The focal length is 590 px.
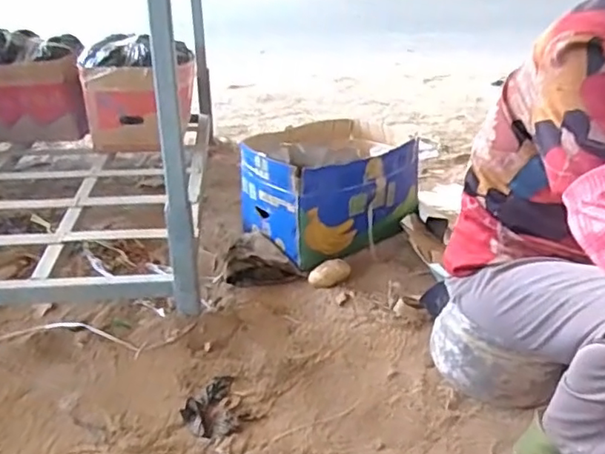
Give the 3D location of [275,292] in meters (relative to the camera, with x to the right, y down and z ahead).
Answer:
(-0.067, 0.161, 1.459)

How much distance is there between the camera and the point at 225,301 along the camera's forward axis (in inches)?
55.34

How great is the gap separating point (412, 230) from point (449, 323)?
20.61 inches

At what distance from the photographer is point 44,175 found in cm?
202.5

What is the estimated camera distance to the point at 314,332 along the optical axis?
131.3 cm

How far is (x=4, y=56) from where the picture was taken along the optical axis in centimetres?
190.4

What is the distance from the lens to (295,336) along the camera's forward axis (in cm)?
128.6

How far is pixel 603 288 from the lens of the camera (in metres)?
0.761

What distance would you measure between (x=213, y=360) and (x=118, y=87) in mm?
1032

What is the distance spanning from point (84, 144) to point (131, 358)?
1517 millimetres

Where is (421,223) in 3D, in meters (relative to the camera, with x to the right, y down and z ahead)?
(0.331, -0.010, 1.654)

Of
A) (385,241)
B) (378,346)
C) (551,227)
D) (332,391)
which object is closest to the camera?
(551,227)

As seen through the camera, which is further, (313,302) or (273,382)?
(313,302)

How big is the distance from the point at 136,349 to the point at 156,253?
1.366ft

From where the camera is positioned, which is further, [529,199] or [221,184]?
[221,184]

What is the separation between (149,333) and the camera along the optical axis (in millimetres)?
1272

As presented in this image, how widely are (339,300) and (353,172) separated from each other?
31.8 centimetres

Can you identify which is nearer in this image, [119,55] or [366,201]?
[366,201]

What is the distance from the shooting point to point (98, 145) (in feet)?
6.164

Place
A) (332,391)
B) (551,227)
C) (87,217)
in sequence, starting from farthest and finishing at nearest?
(87,217) → (332,391) → (551,227)

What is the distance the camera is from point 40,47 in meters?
1.972

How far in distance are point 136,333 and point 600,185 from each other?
958 millimetres

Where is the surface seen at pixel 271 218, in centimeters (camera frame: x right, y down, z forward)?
(-7.9, -2.3, 153.1)
